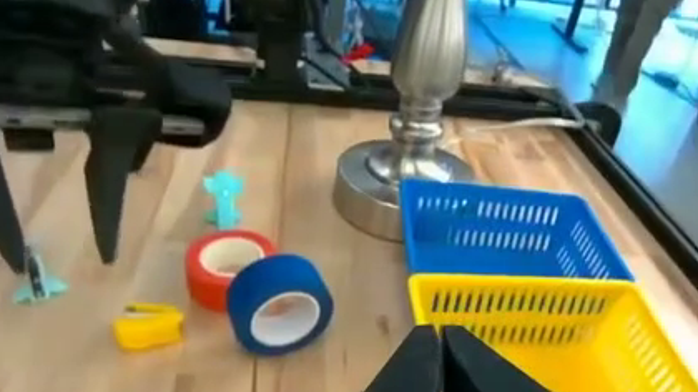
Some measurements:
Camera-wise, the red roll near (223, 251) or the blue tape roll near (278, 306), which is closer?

The blue tape roll sits closer.

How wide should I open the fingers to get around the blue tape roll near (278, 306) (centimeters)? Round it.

6 centimetres, roughly.

